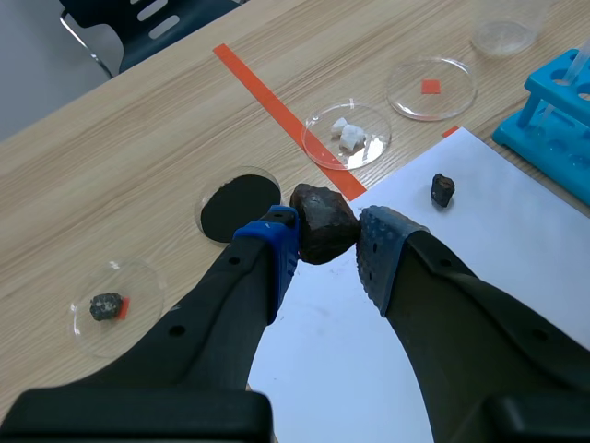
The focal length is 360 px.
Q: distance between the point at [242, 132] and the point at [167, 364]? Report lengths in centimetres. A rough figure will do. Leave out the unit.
37
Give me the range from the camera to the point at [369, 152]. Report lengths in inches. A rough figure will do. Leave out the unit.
14
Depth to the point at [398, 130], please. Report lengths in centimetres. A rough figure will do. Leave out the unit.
37
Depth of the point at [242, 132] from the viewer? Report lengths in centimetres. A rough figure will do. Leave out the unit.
41
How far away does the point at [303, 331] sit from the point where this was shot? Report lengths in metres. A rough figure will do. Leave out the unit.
0.29
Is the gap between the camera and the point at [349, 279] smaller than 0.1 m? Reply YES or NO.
NO
